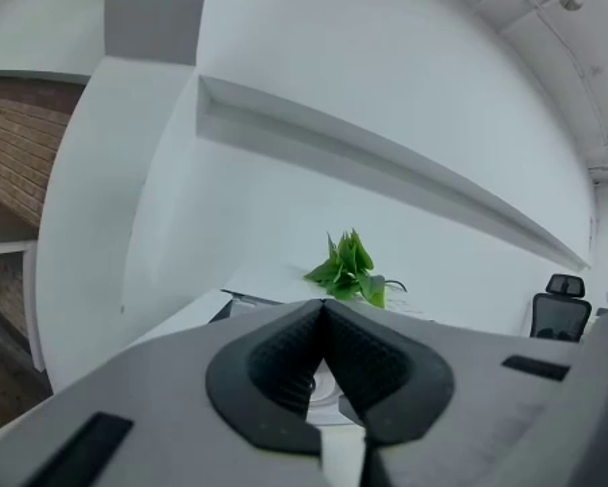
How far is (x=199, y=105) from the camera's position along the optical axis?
55.5cm

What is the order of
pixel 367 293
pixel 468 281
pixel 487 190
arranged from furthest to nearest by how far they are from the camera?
pixel 468 281 > pixel 487 190 > pixel 367 293

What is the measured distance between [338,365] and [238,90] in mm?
716

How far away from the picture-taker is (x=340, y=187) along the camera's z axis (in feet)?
2.402

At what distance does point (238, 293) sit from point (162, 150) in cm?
48.4

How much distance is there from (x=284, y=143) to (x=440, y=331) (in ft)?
2.415

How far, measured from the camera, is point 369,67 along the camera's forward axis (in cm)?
52.2

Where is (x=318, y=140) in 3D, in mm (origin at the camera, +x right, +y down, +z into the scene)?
(49, -384, 693)

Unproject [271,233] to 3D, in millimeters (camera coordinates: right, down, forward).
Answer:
(-117, -34, 718)

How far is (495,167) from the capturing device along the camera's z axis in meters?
0.668

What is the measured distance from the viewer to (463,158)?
0.630 m

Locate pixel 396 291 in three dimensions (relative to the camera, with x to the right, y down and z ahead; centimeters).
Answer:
(22.5, 12.5, 47.9)

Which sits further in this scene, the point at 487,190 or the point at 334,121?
the point at 487,190

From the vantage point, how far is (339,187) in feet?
2.401

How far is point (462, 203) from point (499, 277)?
1.993 ft

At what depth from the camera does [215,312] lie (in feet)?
0.670

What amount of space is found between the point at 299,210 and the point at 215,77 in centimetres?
52.2

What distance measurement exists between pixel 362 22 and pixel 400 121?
46.8cm

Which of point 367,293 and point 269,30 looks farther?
point 269,30

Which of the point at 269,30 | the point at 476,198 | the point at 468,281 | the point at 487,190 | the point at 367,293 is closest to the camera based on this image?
the point at 367,293

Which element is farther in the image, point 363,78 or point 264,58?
point 363,78

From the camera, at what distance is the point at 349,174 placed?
730mm

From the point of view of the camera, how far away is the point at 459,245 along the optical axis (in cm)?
86.4
